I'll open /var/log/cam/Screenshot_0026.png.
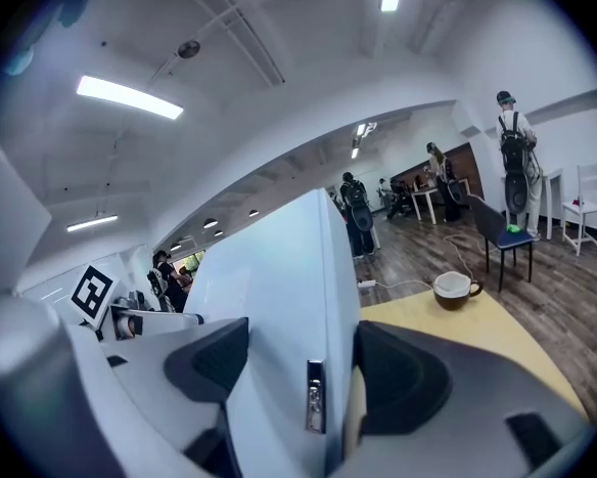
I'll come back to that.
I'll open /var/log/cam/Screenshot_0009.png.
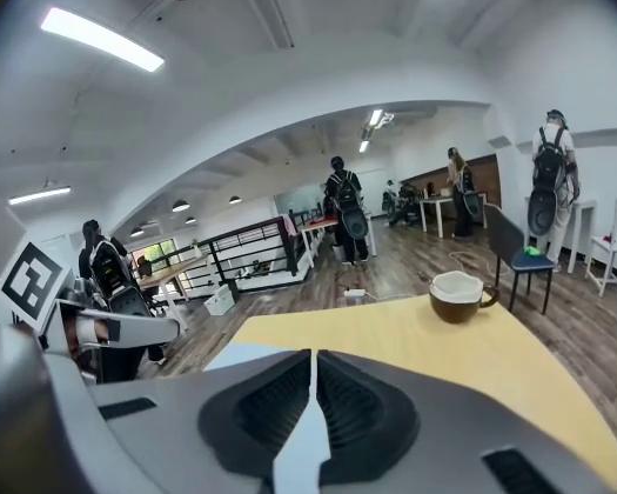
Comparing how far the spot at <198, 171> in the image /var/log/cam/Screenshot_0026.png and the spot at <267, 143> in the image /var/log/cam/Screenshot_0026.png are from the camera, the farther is the spot at <198, 171> in the image /var/log/cam/Screenshot_0026.png.
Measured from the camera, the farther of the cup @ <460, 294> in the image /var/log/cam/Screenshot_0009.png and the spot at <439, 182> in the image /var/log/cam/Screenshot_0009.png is the spot at <439, 182> in the image /var/log/cam/Screenshot_0009.png.
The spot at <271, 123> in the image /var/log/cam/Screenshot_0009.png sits 2.19 metres from the camera.
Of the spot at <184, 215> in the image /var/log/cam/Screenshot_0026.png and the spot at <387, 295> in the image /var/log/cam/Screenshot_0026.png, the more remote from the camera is the spot at <184, 215> in the image /var/log/cam/Screenshot_0026.png.
